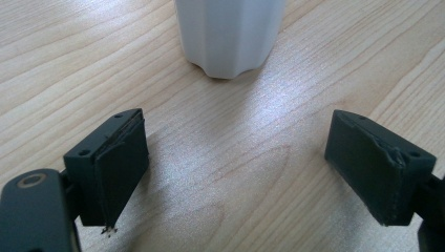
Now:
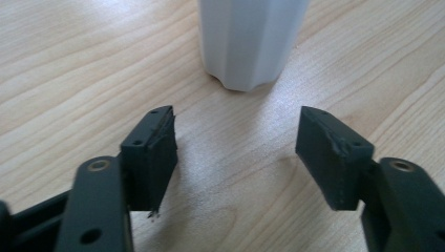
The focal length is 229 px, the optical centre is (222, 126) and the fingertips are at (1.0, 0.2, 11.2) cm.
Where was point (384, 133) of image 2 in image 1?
[380, 117]
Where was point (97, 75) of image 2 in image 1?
[68, 68]
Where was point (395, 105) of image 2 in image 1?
[390, 87]
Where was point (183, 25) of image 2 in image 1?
[162, 13]
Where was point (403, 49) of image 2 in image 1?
[396, 29]
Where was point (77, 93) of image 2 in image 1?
[46, 89]
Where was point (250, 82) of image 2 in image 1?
[234, 71]
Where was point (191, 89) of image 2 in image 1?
[171, 79]
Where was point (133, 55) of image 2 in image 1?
[109, 46]
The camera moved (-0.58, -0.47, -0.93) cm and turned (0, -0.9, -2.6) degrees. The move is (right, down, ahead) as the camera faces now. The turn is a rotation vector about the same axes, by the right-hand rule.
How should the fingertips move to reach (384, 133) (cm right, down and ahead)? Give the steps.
Match in image 1: (380, 117)
Lens distortion: small
Corrected for the turn = (380, 117) rotated by (0, 0.9, 2.6) degrees = (386, 124)
Shift in y = 124 - 133 = -9 px, too small to triangulate
Estimated depth ≈ 12.0 cm
Right of the camera = (x - centre x) × depth / focal length = (384 - 222) × 12.0 / 229 = 8.5 cm
Down from the camera = (y - centre y) × depth / focal length = (133 - 126) × 12.0 / 229 = 0.4 cm
From the fingertips = (right, down, depth) - fingertips = (8.5, 0.4, 12.0) - (1.0, 0.2, 11.2) = (7.5, 0.2, 0.8) cm
Between the fingers? no
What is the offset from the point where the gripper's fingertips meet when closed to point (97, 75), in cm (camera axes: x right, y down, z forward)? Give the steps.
Match in image 1: (68, 68)
Lens distortion: small
Corrected for the turn = (68, 68) rotated by (0, 0.9, 2.6) degrees = (76, 62)
Shift in x = 76 - 97 = -21 px
Pixels from centre = 76 - 222 = -146 px
Depth = (focal length × move right - pixels from centre × move ahead) / shift = (229 × (-0.58) - (-146) × (-0.93)) / (-21) = (-132.82 - 135.78) / (-21) = -268.6 / (-21) = 12.8 cm
Right of the camera = (x - centre x) × depth / focal length = (97 - 222) × 12.8 / 229 = -7.0 cm
Down from the camera = (y - centre y) × depth / focal length = (75 - 126) × 12.8 / 229 = -2.9 cm
From the fingertips = (right, down, depth) - fingertips = (-7.0, -2.9, 12.8) - (1.0, 0.2, 11.2) = (-8.0, -3.1, 1.6) cm
Between the fingers? no
